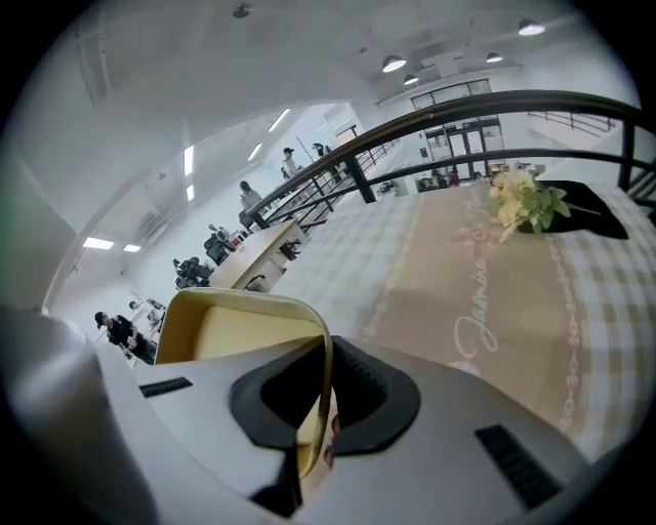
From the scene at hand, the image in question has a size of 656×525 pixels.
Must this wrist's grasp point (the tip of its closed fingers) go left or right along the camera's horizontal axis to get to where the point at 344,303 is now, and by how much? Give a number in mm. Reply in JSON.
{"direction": "right", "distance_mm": 37}

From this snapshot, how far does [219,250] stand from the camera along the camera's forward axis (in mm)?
3159

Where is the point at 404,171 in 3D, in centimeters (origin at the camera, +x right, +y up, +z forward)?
(35.4, 43.4, 64.4)

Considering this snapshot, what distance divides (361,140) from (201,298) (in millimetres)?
819

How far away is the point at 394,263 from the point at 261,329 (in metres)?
0.293

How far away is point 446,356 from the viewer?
15.9cm

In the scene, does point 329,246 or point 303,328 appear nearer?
point 303,328

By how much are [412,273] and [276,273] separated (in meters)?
2.558

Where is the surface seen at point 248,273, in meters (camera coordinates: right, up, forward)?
(-0.535, -0.074, 0.942)

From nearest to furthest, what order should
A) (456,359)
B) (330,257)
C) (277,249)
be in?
(456,359) → (330,257) → (277,249)

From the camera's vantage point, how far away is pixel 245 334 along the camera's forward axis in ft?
0.423

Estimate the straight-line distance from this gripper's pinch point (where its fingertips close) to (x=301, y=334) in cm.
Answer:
2.5

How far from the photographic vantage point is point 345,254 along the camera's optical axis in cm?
44.9

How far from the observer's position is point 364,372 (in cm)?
6.8

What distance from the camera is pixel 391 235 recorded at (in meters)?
0.405

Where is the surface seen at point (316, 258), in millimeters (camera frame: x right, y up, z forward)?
(-49, 10, 524)

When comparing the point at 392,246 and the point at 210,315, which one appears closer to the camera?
the point at 210,315

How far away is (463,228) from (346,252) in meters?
0.310

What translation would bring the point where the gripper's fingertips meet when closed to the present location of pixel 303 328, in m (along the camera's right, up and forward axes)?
(-0.016, -0.003, 0.018)

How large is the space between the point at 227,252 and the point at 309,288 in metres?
3.885

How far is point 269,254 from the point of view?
1045 mm

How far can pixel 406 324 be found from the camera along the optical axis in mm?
224

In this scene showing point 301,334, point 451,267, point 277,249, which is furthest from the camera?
point 277,249

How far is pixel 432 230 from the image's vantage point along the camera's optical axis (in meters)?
0.334

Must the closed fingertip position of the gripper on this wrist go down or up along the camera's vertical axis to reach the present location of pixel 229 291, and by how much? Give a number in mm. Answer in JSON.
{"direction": "up", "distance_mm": 25}

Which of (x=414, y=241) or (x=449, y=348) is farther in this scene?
(x=414, y=241)

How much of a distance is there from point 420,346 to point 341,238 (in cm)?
41.1
